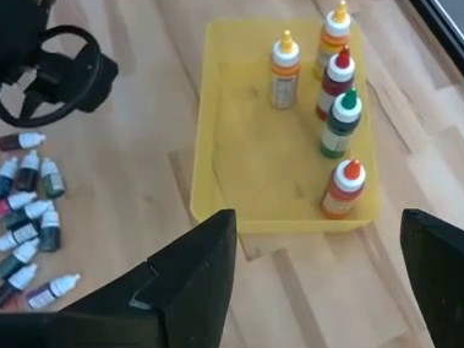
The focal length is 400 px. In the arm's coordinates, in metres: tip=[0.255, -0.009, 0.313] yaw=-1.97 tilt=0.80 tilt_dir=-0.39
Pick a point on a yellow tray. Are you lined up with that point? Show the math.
Yellow tray: at (262, 169)
Going straight down, the gripper lands at: (300, 317)
Gap right in the image ≈ -0.044 m
Gap up in the image ≈ 0.163 m
Image right, in the arm's axes = (cos(yaw), sin(yaw)) = (cos(-1.97), sin(-1.97)) = (-0.389, -0.921)
Image up, in the arm's axes = (-sin(yaw), cos(yaw)) = (0.921, -0.389)
Move = gap right × image right + gap up × image up = -0.044 × (-0.389, -0.921) + 0.163 × (0.921, -0.389) = (0.167, -0.023) m
Target = tip + move = (0.255, -0.009) + (0.167, -0.023) = (0.422, -0.032) m
Distance to move = √(0.167² + (-0.023)²) = 0.169 m
Lined up (within 0.02 m)? 0.169 ≥ 0.02, so no
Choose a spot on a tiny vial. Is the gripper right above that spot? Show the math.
Tiny vial: at (55, 288)
Going straight down, the gripper lands at: (300, 317)
Gap right in the image ≈ -0.242 m
Gap up in the image ≈ 0.024 m
Image right, in the arm's axes = (cos(yaw), sin(yaw)) = (cos(-1.97), sin(-1.97)) = (-0.389, -0.921)
Image up, in the arm's axes = (-sin(yaw), cos(yaw)) = (0.921, -0.389)
Move = gap right × image right + gap up × image up = -0.242 × (-0.389, -0.921) + 0.024 × (0.921, -0.389) = (0.116, 0.214) m
Target = tip + move = (0.255, -0.009) + (0.116, 0.214) = (0.371, 0.205) m
Distance to move = √(0.116² + 0.214²) = 0.243 m
Lined up (within 0.02 m)? 0.243 ≥ 0.02, so no
